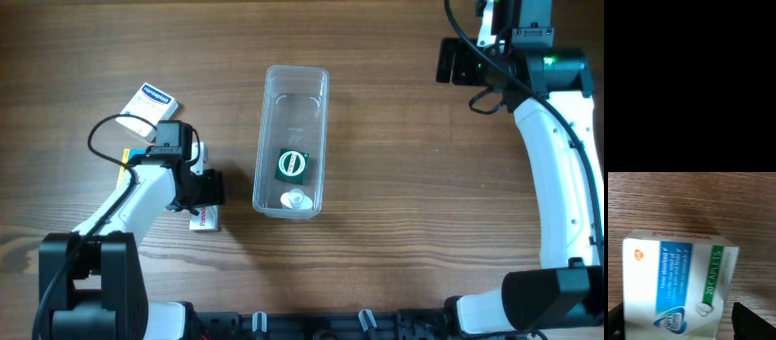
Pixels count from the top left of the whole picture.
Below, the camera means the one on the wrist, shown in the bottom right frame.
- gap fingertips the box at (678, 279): 3.4 cm.
